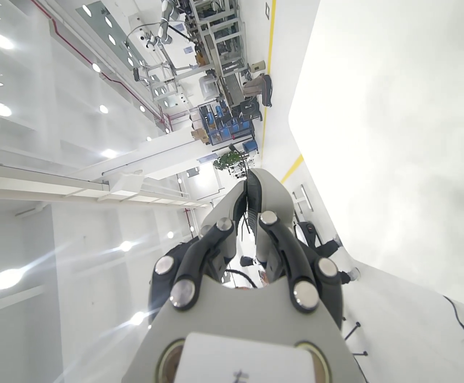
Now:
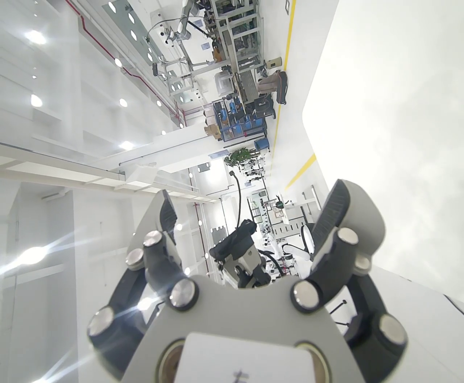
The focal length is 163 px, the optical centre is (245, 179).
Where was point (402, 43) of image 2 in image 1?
[380, 51]
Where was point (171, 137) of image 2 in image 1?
[157, 143]
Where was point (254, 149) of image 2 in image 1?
[243, 151]
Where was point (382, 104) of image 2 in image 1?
[364, 110]
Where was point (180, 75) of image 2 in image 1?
[163, 80]
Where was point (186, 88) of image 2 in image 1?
[170, 93]
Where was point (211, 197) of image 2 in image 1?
[202, 201]
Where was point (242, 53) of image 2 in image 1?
[225, 57]
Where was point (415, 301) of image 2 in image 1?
[404, 292]
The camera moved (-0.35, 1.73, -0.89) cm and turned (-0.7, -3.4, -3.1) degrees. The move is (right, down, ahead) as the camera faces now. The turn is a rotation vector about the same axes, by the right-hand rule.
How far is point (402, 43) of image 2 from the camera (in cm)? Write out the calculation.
In image 1: (380, 51)
Lens distortion: small
Corrected for the turn = (380, 51) rotated by (0.7, 3.4, 3.1) degrees = (406, 49)
Parallax in y = 49 − 43 = 6 px, too small to triangulate
Depth ≈ 24.1 cm
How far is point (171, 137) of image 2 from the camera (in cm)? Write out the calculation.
In image 1: (157, 143)
Lens distortion: small
Corrected for the turn = (157, 143) rotated by (0.7, 3.4, 3.1) degrees = (171, 138)
Parallax in y = 138 − 137 = 1 px, too small to triangulate
Depth ≈ 525.5 cm
